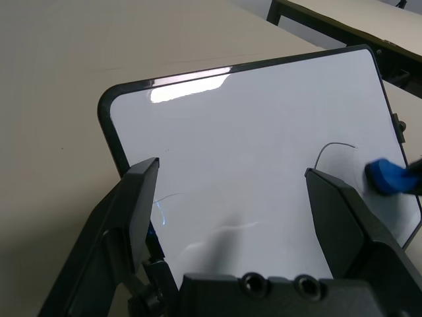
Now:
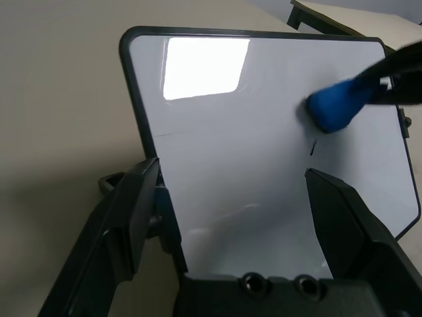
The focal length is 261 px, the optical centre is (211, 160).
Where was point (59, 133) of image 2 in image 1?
[46, 175]
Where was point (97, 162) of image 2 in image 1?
[90, 202]
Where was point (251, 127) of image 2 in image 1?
[247, 167]
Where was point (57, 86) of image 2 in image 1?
[40, 123]
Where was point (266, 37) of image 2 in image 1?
[253, 68]
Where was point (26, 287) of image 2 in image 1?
out of view
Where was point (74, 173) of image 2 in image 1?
[67, 218]
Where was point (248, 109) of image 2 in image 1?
[241, 150]
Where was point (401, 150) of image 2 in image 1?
[398, 155]
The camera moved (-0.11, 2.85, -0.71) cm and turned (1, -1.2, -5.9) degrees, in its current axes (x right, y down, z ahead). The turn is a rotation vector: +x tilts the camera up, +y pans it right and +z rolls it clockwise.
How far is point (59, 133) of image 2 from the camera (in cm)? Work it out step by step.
In image 1: (46, 175)
Lens distortion: small
Corrected for the turn = (46, 175) rotated by (-1, 1.2, 5.9) degrees = (53, 163)
Parallax in y = 163 − 133 = 30 px
Pixels from centre = 163 − 160 = 3 px
Depth = (focal length × move down − pixels from centre × move ahead) / parallax = (261 × 2.85 − 3 × (-0.71)) / 30 = (743.85 − (-2.13)) / 30 = 745.98 / 30 = 24.9 cm
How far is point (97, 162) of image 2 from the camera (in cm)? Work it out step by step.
In image 1: (90, 202)
Lens distortion: small
Corrected for the turn = (90, 202) rotated by (-1, 1.2, 5.9) degrees = (92, 194)
Parallax in y = 194 − 162 = 32 px
Pixels from centre = 194 − 160 = 34 px
Depth = (focal length × move down − pixels from centre × move ahead) / parallax = (261 × 2.85 − 34 × (-0.71)) / 32 = (743.85 − (-24.14)) / 32 = 767.99 / 32 = 24.0 cm
